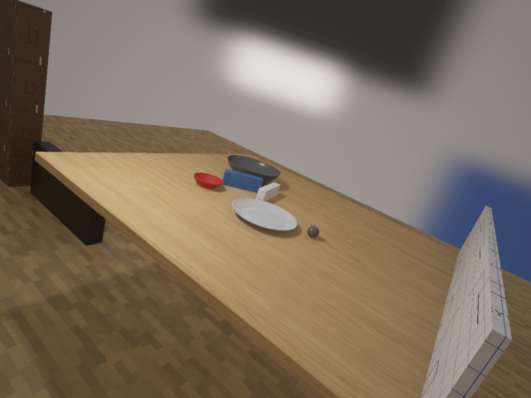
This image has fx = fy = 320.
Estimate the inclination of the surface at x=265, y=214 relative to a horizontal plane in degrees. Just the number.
1

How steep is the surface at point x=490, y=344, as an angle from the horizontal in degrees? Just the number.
90

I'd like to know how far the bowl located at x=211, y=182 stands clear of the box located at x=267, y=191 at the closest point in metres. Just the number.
0.133

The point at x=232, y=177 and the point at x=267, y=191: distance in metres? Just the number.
0.153

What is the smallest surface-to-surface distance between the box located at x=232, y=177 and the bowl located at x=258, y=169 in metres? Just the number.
0.012

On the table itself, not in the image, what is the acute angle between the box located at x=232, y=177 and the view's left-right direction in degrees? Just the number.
11

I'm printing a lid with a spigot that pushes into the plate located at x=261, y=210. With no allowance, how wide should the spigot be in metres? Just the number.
0.219

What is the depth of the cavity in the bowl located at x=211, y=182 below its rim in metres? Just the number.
0.026

